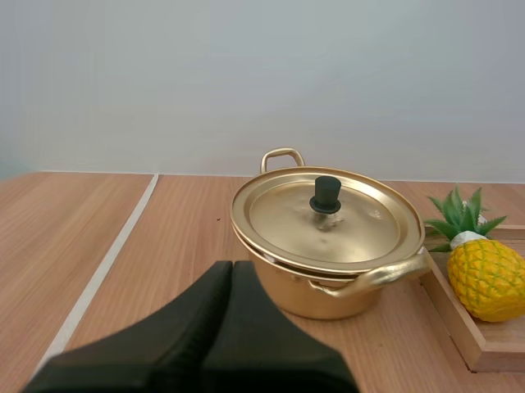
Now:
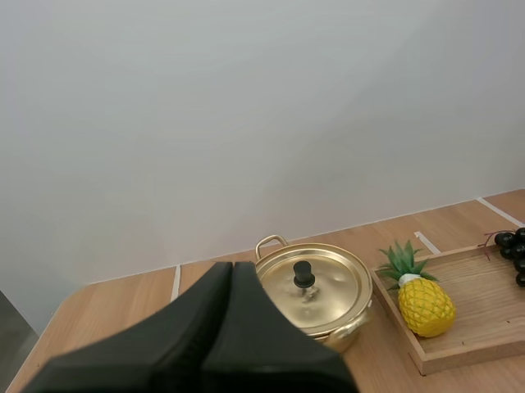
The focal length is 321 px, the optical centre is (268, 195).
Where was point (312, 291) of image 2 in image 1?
[335, 219]
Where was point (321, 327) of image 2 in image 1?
[342, 264]
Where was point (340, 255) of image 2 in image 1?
[377, 191]
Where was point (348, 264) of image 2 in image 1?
[388, 202]
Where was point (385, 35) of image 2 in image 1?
out of view
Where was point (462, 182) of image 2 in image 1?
out of view
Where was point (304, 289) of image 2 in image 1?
[324, 215]
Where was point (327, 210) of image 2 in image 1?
[358, 149]
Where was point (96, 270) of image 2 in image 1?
[53, 154]
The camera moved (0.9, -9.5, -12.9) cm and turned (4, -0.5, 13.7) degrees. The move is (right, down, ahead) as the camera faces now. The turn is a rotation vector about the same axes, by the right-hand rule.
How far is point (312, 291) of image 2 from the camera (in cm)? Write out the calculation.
Same point in image 1: (335, 219)
Lens distortion: small
With the camera's turn undone = (335, 219) rotated by (-4, 0.5, -13.7) degrees = (345, 224)
Shift in y = 224 - 291 = -67 px
Pixels from centre = 224 - 195 = 29 px
Depth = (focal length * move down - pixels from centre * move ahead) / shift = (321 * (-9.5) - 29 * (-12.9)) / (-67) = (-3049.5 - (-374.1)) / (-67) = -2675.4 / (-67) = 39.9 cm
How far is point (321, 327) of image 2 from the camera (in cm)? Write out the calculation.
Same point in image 1: (342, 264)
Lens distortion: small
With the camera's turn undone = (342, 264) rotated by (-4, 0.5, -13.7) degrees = (363, 267)
Shift in y = 267 - 327 = -60 px
Pixels from centre = 267 - 195 = 72 px
Depth = (focal length * move down - pixels from centre * move ahead) / shift = (321 * (-9.5) - 72 * (-12.9)) / (-60) = (-3049.5 - (-928.8)) / (-60) = -2120.7 / (-60) = 35.3 cm
